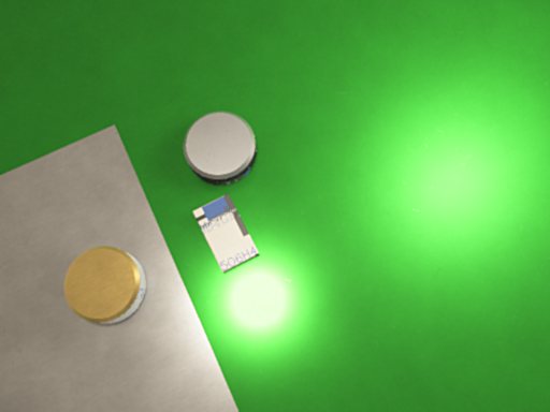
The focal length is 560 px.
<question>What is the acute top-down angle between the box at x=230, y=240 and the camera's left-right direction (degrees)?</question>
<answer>63°</answer>
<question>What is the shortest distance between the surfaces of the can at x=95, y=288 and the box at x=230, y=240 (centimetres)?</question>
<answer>8 cm</answer>
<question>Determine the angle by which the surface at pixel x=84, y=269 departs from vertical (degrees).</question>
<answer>90°</answer>
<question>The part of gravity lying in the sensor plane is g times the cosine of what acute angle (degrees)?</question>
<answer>76°</answer>
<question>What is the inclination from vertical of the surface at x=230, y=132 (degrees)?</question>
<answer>90°</answer>
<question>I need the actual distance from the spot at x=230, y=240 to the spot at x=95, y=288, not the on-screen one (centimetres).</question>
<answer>16 cm</answer>
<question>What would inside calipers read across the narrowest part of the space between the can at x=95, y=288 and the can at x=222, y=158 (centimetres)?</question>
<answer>12 cm</answer>
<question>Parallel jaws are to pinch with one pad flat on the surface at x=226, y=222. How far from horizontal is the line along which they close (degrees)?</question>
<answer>90°</answer>
